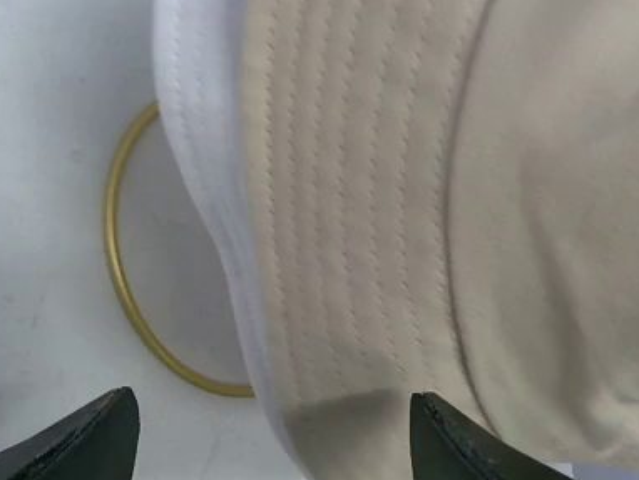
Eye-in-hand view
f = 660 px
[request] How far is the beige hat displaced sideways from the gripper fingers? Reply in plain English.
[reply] Should be 50 millimeters to the right.
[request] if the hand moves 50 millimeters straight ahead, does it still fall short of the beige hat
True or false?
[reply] false
